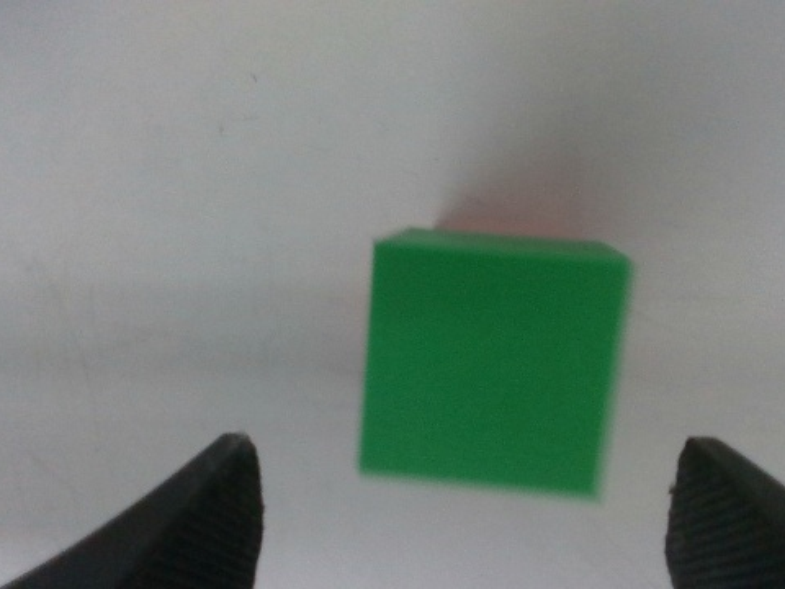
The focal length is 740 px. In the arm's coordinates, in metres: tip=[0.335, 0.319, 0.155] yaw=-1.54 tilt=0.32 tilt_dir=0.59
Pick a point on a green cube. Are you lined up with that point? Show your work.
Green cube: pixel (493, 360)
Going straight down, the gripper lands at: (488, 430)
Error right in the picture ≈ 0.000 m
Error up in the picture ≈ 0.015 m
Picture right, in the arm's axes = (cos(yaw), sin(yaw)) = (cos(-1.54), sin(-1.54)) = (0.031, -1.000)
Picture up, in the arm's axes = (-sin(yaw), cos(yaw)) = (1.000, 0.031)
Move = error right × picture right + error up × picture up = 0.000 × (0.031, -1.000) + 0.015 × (1.000, 0.031) = (0.015, 0.000) m
Target = tip + move = (0.335, 0.319) + (0.015, 0.000) = (0.350, 0.319) m
Distance to move = √(0.015² + 0.000²) = 0.015 m
Lined up (within 0.02 m)? 0.015 < 0.02, so yes
